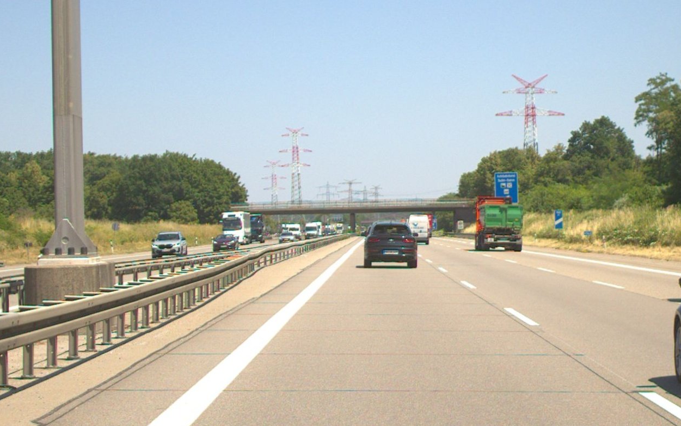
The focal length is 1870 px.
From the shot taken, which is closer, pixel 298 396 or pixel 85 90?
pixel 298 396

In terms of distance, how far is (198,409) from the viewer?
15336 millimetres

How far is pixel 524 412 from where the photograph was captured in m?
15.3

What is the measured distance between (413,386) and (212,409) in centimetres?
285

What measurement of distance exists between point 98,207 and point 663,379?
37.3ft

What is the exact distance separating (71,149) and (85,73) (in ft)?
3.67

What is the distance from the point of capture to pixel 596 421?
47.5 ft

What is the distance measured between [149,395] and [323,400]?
1624 millimetres

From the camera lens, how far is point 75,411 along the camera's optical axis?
1508 cm

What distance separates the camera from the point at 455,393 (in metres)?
16.9

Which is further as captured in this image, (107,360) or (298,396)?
(107,360)

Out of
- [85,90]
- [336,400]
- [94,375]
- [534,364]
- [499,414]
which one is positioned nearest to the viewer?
[499,414]

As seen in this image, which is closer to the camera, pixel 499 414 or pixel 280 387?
pixel 499 414

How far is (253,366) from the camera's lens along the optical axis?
1992 cm

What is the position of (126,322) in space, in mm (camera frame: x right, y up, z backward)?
(-2723, -1375, -23765)

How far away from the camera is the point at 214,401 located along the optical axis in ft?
52.4

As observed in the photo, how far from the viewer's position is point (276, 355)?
21.7 m

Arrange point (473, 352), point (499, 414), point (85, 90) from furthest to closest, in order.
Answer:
point (85, 90) > point (473, 352) > point (499, 414)

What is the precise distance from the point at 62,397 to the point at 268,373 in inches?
123

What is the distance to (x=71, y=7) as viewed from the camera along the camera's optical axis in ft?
88.8

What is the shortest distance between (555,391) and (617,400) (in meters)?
0.89

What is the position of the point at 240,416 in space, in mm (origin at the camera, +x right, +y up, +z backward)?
(-792, -1603, -14827)

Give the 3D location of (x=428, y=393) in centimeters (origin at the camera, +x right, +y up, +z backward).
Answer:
(80, -162, -1683)
